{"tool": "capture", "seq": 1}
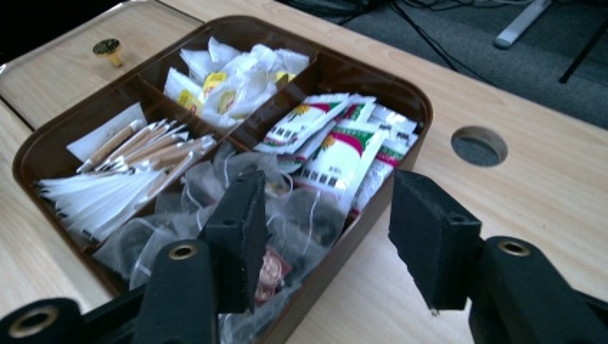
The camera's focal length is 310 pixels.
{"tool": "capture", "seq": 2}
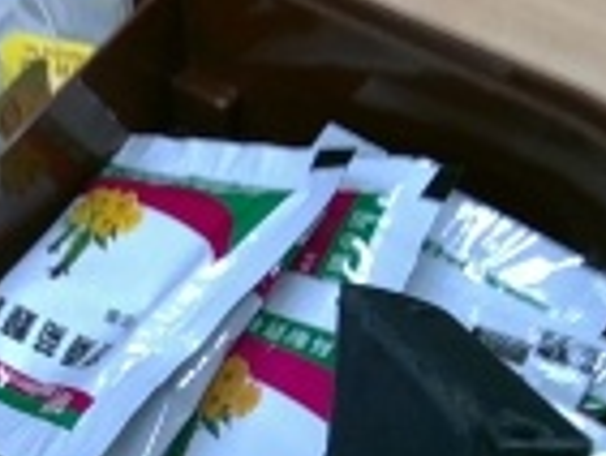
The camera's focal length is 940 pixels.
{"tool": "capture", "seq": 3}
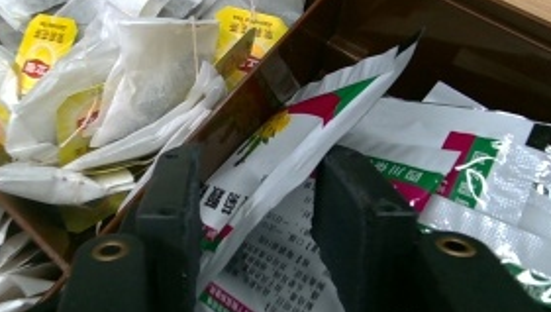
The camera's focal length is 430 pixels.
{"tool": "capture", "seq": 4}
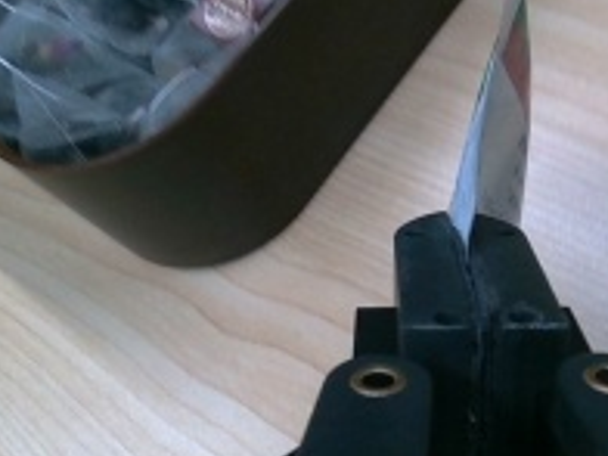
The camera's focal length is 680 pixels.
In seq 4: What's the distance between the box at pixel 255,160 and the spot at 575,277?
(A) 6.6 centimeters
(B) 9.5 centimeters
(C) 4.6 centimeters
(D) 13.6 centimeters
(B) 9.5 centimeters
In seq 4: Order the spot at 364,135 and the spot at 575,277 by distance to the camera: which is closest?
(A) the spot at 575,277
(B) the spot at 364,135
(A) the spot at 575,277
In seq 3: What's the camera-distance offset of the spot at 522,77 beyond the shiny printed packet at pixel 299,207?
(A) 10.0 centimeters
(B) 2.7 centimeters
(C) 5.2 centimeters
(B) 2.7 centimeters
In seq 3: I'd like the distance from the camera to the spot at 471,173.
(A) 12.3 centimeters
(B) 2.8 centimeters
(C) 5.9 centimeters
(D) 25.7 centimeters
(A) 12.3 centimeters
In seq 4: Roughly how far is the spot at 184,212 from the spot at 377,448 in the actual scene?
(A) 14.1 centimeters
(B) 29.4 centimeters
(A) 14.1 centimeters
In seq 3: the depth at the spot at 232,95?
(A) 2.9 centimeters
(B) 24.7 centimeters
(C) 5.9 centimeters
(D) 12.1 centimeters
(D) 12.1 centimeters
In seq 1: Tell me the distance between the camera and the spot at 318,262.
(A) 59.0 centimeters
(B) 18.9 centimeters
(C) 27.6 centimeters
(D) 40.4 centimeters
(B) 18.9 centimeters
